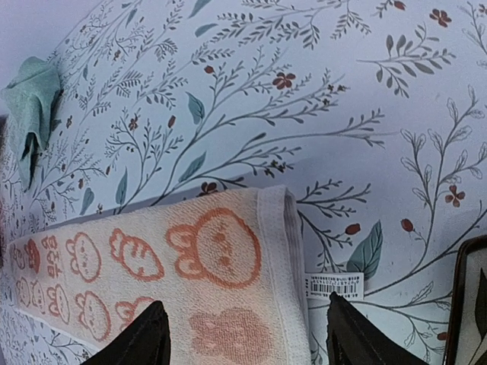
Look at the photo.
Compared with the cloth at pixel x=218, y=256, is the green towel at pixel x=29, y=95 closer to the camera or farther from it? Answer: Farther
Is the gripper's alignment error with respect to the cloth at pixel x=218, y=256 at most 0.05 m? (Y/N) Answer: Y
Which direction, right or left, would a robot push the cloth at pixel x=218, y=256 to get it to the green towel at pixel x=29, y=95? Answer: Left
Picture-wise, is the green towel at pixel x=29, y=95 up or down from the cloth at pixel x=218, y=256? Answer: Up
